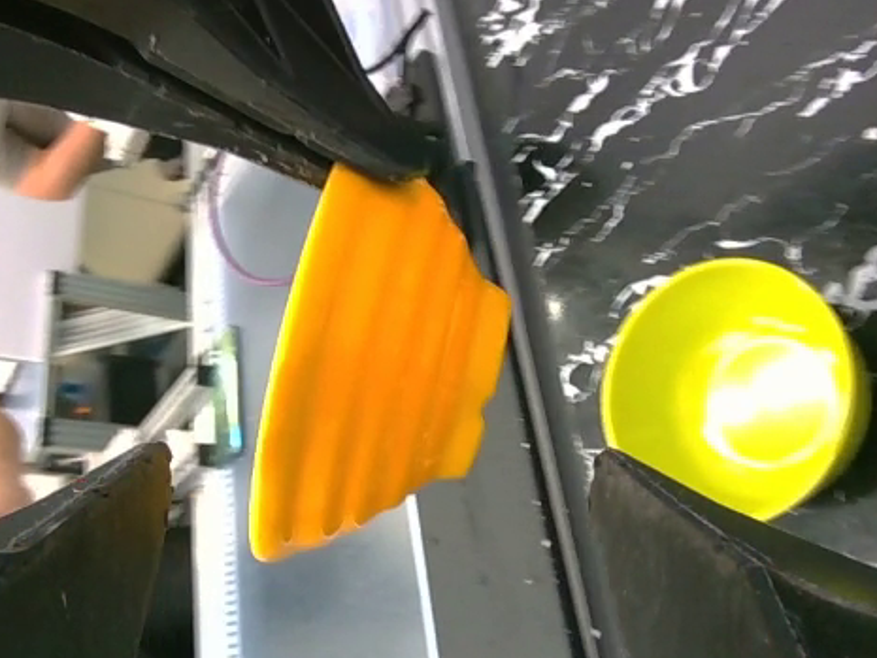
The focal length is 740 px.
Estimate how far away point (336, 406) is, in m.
0.162
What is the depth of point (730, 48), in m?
0.381
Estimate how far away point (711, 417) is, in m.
0.355
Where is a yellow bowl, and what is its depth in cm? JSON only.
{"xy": [734, 381], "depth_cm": 34.7}
